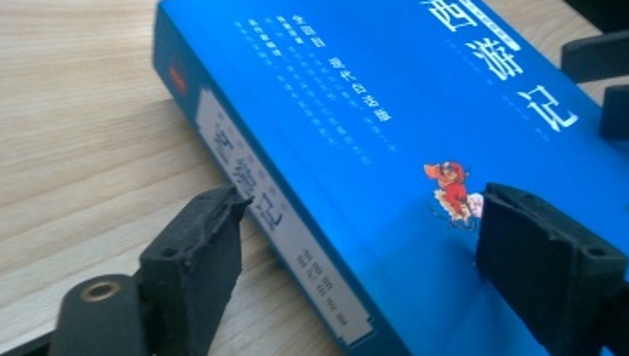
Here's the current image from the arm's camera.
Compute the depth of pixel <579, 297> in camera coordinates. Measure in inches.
2.5 in.
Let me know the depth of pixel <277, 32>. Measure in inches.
5.3 in.
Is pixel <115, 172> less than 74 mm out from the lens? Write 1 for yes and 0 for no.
0
